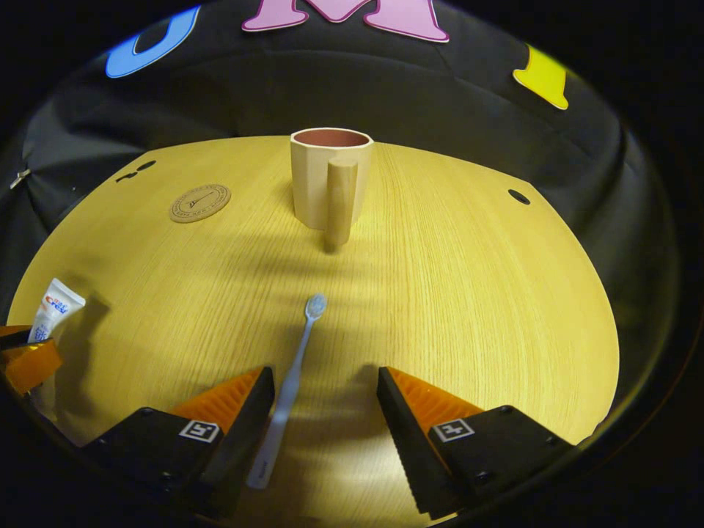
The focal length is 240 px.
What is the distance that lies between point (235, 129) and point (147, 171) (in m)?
0.231

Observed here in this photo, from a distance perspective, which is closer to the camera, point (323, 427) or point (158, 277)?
point (323, 427)

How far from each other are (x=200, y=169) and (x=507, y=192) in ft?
1.950

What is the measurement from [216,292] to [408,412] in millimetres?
177

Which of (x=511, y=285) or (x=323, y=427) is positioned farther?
(x=511, y=285)

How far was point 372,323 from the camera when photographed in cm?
18.0

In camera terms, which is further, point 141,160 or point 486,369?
point 141,160

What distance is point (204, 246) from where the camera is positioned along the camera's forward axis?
21.0 cm

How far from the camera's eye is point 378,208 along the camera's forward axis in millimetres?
282

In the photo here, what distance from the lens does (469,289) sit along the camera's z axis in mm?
215

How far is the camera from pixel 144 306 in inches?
6.03

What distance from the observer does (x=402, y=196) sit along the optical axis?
0.308 m

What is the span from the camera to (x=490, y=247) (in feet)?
0.863

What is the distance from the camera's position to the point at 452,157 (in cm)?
46.0

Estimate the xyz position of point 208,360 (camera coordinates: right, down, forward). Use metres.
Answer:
(-0.104, 0.081, 0.138)

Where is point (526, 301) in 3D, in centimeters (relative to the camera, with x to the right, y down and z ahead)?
(20.2, 4.5, 21.4)

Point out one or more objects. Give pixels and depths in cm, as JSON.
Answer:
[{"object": "pale blue toothbrush", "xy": [298, 360], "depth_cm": 15.1}, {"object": "round cork coaster", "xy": [201, 203], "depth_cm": 25.7}, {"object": "beige cup", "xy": [328, 177], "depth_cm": 15.7}]

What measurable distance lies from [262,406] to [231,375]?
0.157 feet
